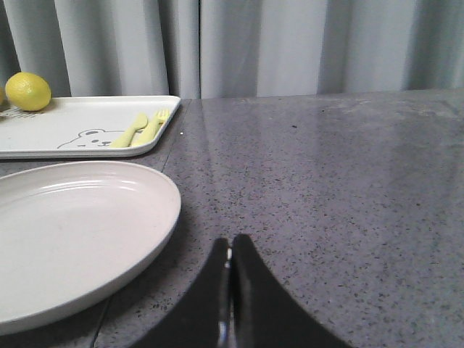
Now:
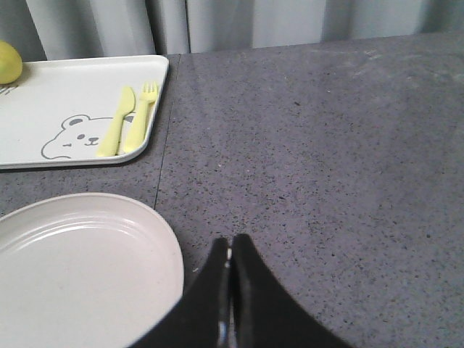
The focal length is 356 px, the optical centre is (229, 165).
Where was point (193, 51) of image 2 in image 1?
[203, 98]
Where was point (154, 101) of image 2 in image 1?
[163, 121]
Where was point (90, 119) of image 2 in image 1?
[105, 131]
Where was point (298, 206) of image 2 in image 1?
[293, 184]
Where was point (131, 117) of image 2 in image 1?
[142, 131]
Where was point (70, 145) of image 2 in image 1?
[84, 145]
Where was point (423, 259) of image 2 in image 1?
[414, 217]
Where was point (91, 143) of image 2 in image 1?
[104, 144]
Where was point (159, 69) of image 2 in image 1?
[172, 105]
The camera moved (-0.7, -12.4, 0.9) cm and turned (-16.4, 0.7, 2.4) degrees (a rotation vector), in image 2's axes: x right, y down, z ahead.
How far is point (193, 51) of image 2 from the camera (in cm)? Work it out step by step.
Same point in image 1: (203, 98)
Lens distortion: small
Without the rotation = (203, 98) rotated by (16.4, -0.7, -2.4) degrees = (190, -16)
Parallax in y = -16 - 51 = -67 px
Pixels from centre = -16 - 165 = -181 px
Depth = (focal length * move down - pixels from centre * move ahead) / parallax = (356 * (-12.4) - (-181) * 0.9) / (-67) = (-4414.4 - (-162.9)) / (-67) = -4251.5 / (-67) = 63.5 cm
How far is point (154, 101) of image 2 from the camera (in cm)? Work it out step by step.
Same point in image 1: (163, 121)
Lens distortion: small
Without the rotation = (163, 121) rotated by (16.4, -0.7, -2.4) degrees = (149, 14)
Parallax in y = 14 - 101 = -87 px
Pixels from centre = 14 - 165 = -151 px
Depth = (focal length * move down - pixels from centre * move ahead) / parallax = (356 * (-12.4) - (-151) * 0.9) / (-87) = (-4414.4 - (-135.9)) / (-87) = -4278.5 / (-87) = 49.2 cm
